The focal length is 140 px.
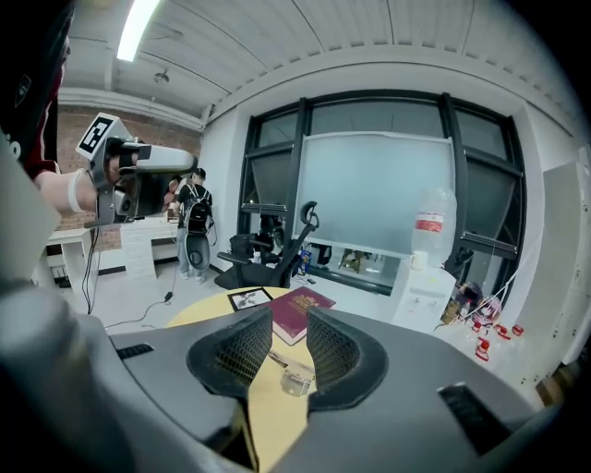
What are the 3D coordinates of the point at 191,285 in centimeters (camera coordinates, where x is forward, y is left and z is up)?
(156.2, 133.4, -62.6)

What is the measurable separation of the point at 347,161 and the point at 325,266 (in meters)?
1.201

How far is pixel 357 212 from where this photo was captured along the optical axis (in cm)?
129.7

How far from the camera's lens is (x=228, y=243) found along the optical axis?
6.425 feet

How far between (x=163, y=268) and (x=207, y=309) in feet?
7.564

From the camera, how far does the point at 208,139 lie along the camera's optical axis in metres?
1.945

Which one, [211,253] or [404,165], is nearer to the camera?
[404,165]

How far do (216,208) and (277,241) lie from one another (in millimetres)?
1029

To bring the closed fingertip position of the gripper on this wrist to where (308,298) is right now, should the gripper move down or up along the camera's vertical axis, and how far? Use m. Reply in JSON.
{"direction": "down", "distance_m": 0.155}

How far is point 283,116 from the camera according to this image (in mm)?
1646

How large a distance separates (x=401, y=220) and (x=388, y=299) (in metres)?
0.756

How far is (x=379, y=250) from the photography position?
1.221 meters

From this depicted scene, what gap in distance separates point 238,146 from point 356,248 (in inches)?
80.91

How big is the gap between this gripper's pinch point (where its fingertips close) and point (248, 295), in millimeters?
443

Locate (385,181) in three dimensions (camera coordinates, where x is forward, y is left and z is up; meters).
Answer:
(1.125, -0.879, 0.531)

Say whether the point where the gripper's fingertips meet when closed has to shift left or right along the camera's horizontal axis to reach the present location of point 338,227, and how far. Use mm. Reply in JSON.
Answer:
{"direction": "right", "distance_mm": 487}

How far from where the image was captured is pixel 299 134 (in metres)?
1.387

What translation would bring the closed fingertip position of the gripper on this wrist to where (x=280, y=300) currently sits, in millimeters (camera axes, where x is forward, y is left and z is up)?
(321, 32, -151)

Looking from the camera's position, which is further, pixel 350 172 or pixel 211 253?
pixel 211 253

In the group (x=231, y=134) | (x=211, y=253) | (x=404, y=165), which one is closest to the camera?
(x=404, y=165)

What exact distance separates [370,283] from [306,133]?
6.104 ft

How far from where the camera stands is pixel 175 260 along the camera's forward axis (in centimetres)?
209.4

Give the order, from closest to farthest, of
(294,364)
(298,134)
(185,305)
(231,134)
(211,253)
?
(294,364) < (185,305) < (298,134) < (231,134) < (211,253)

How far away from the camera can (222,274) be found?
1.110 meters

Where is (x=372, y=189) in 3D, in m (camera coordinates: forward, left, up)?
(1.197, -0.770, 0.461)

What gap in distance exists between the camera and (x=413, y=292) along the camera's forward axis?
1.958ft

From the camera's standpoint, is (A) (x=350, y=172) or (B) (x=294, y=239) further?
(B) (x=294, y=239)
